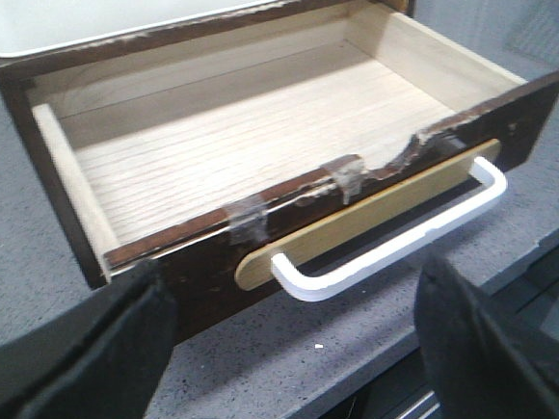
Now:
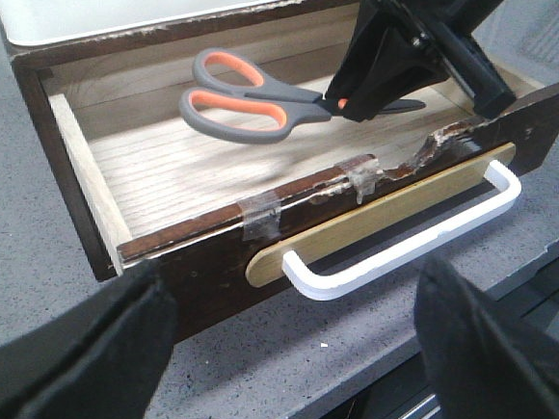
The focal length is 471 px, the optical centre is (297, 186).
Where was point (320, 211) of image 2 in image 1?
[307, 213]
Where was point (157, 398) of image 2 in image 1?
[153, 403]
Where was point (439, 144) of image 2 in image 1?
[423, 142]
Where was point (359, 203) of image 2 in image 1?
[345, 204]
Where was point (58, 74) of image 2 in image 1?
[41, 84]
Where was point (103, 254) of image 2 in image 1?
[94, 262]
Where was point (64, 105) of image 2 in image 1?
[48, 114]
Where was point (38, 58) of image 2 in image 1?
[20, 68]
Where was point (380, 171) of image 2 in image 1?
[365, 172]
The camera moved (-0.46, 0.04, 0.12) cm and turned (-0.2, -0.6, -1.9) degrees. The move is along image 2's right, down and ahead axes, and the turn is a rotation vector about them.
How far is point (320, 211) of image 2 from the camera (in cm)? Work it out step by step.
Same point in image 1: (307, 213)
Lens distortion: small
With the camera's turn undone = (307, 213) rotated by (0.2, 0.6, 1.9) degrees = (311, 212)
Disparity in x = 311 - 320 = -9 px, too small to triangulate
Estimated depth ≈ 24.1 cm
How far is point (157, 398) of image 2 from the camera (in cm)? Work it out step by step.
Same point in image 1: (153, 403)
Lens distortion: small
With the camera's turn undone = (153, 403) rotated by (0.2, 0.6, 1.9) degrees = (152, 396)
Disparity in x = 152 - 157 = -5 px, too small to triangulate
Estimated depth ≈ 33.2 cm
